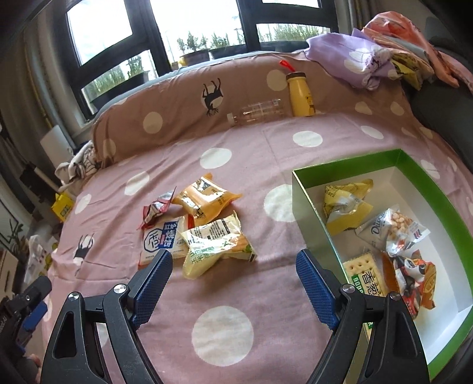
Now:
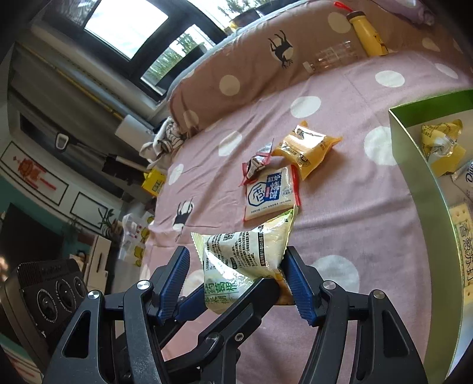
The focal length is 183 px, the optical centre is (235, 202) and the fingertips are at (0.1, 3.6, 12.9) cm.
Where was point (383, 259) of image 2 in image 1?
[276, 309]
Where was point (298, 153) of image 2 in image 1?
[195, 205]
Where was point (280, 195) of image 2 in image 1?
[174, 244]
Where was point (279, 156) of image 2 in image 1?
[179, 205]
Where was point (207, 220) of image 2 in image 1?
[105, 259]
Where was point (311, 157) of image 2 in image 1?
[207, 210]
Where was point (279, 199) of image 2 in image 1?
[173, 248]
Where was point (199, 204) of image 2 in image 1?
[99, 241]
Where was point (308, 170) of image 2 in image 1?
[202, 223]
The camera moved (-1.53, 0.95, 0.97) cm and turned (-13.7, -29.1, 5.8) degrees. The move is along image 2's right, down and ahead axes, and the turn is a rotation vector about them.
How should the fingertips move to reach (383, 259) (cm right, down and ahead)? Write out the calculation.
In image 1: (276, 309)
Lens distortion: too large to triangulate
Estimated depth ≈ 13.4 cm
Right of the camera ≈ 15.1 cm
Down from the camera ≈ 5.8 cm
From the fingertips = (right, down, depth) - fingertips = (15.1, 5.8, 13.4) - (0.1, 3.6, 12.9) = (15.0, 2.2, 0.5) cm
Between the fingers? no
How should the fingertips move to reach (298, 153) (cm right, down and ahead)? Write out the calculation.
In image 1: (195, 205)
Lens distortion: small
With the camera's turn undone = (195, 205) rotated by (13.7, 29.1, -5.8) degrees = (289, 159)
Shift in x = 289 - 298 = -9 px, too small to triangulate
Estimated depth ≈ 24.0 cm
Right of the camera ≈ 8.9 cm
Down from the camera ≈ -6.8 cm
From the fingertips = (right, down, depth) - fingertips = (8.9, -6.8, 24.0) - (0.1, 3.6, 12.9) = (8.8, -10.4, 11.1) cm
Between the fingers? no
